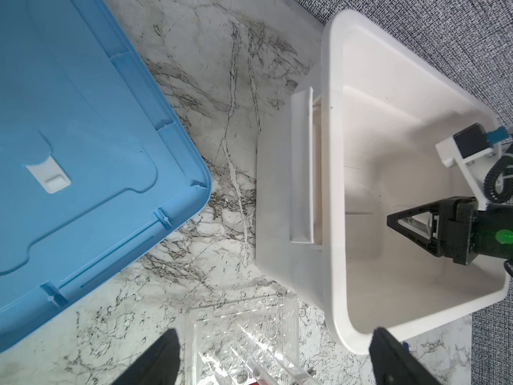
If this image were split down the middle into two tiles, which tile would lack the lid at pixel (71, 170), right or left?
right
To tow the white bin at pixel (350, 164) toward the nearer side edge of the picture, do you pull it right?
yes
